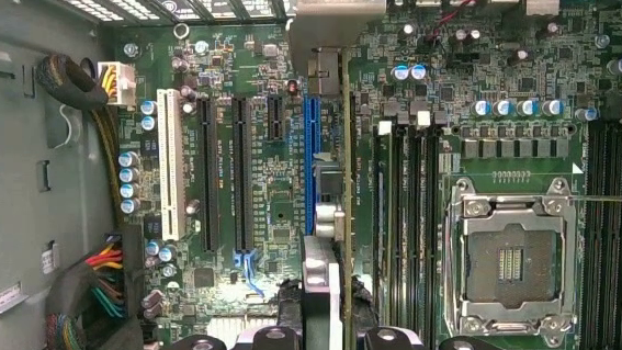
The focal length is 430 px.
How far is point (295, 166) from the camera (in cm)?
25.4
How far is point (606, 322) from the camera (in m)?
0.252
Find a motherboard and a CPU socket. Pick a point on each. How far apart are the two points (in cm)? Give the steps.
Motherboard: pixel (501, 139), depth ≈ 24.8 cm
CPU socket: pixel (508, 244), depth ≈ 25.1 cm
Offset across the image ≈ 6.1 cm
Depth offset = 25.1 - 24.8 = 0.3 cm
Total distance = √(offset across the image² + depth offset²) = √(6.1² + 0.3²) = 6.1 cm
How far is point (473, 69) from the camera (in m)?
0.247
